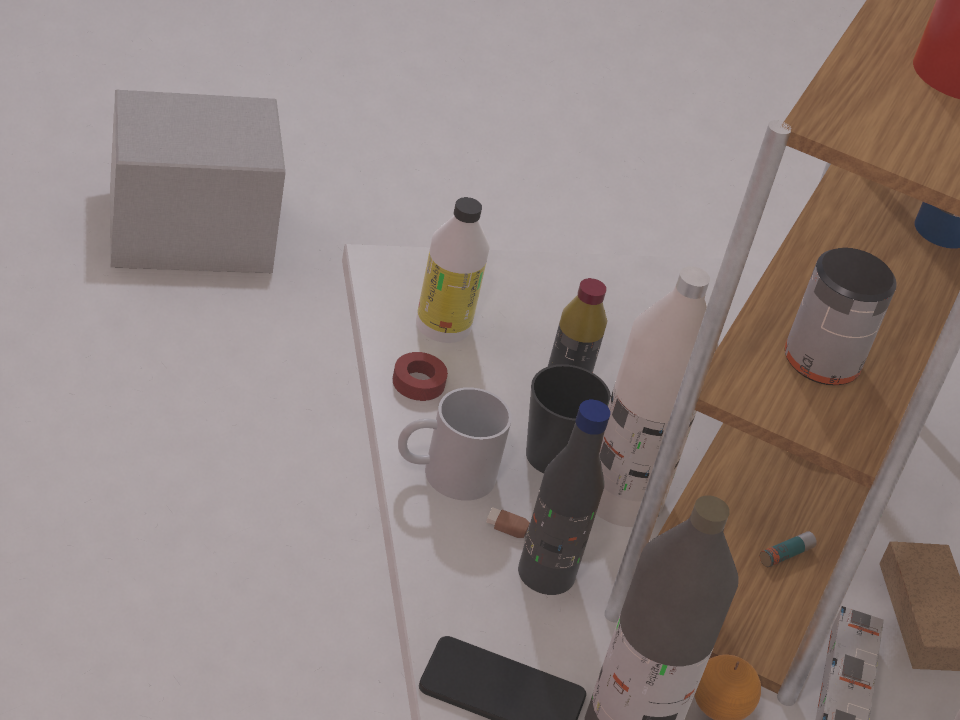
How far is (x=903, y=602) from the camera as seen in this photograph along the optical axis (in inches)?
75.00

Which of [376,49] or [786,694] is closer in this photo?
[786,694]

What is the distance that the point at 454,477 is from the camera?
191.7cm

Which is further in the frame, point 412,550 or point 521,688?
point 412,550

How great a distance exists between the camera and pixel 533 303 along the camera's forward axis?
220.1 cm

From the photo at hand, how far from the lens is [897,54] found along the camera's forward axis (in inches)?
62.15

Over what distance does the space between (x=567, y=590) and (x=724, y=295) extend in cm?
43.6

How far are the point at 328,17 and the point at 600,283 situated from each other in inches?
83.39

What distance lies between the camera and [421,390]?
203.0 cm

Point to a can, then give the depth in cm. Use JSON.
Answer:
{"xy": [840, 316], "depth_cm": 164.0}

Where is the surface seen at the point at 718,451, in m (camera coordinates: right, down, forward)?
(0.265, 0.102, 2.043)

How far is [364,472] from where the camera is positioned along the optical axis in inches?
117.31

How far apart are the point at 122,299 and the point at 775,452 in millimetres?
1491

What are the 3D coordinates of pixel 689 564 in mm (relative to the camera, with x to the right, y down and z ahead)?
(177, 173, 1556)

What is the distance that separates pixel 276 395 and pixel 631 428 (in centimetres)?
130.9

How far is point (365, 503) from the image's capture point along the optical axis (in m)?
2.929

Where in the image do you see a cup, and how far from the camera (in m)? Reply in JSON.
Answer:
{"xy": [561, 400], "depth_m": 2.002}

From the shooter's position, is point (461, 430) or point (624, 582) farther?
point (461, 430)

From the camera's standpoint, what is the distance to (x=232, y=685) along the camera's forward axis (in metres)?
2.621
